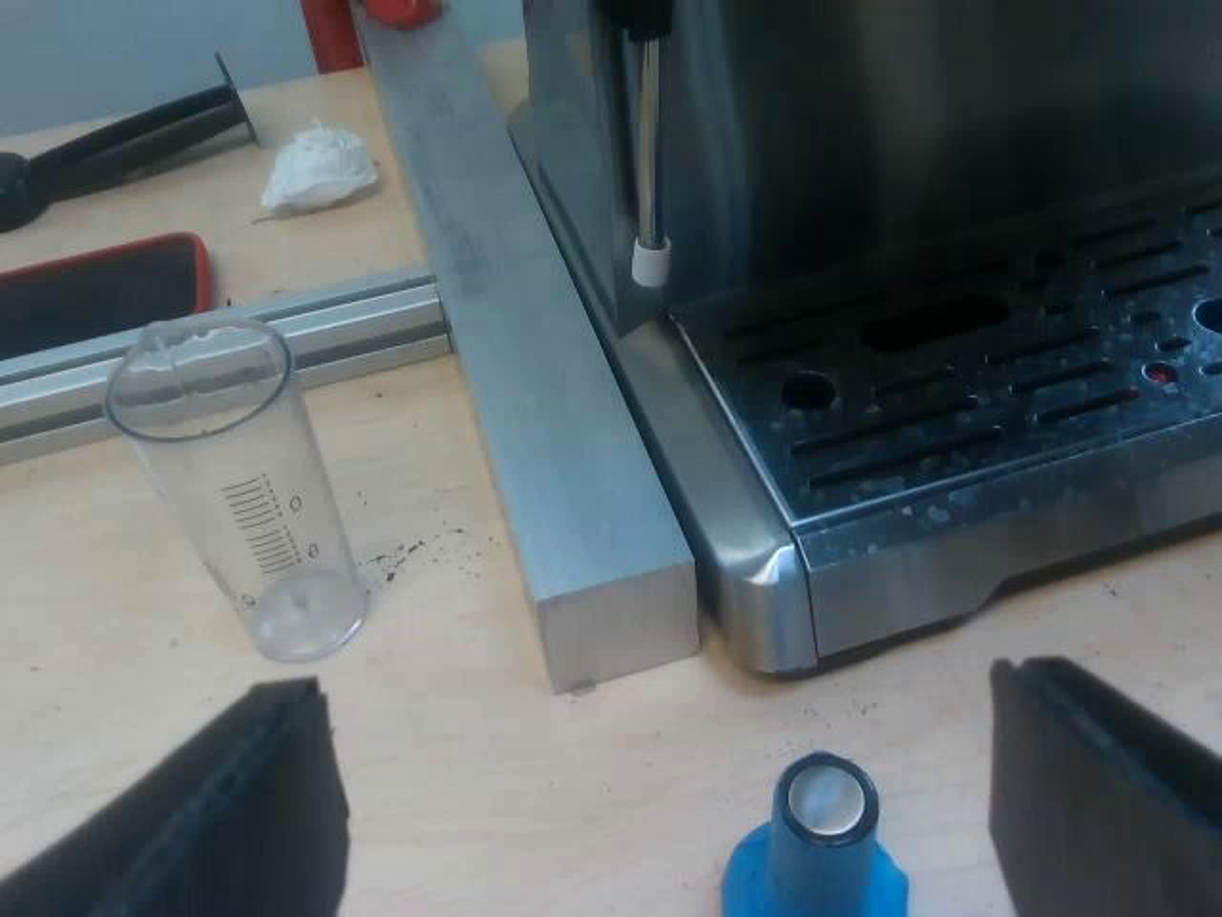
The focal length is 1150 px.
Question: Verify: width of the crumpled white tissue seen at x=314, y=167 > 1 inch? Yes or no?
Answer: yes

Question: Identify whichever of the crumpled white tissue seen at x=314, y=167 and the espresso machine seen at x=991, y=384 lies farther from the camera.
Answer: The more distant is the crumpled white tissue.

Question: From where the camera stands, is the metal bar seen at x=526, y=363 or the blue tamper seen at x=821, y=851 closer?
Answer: Closer: the blue tamper

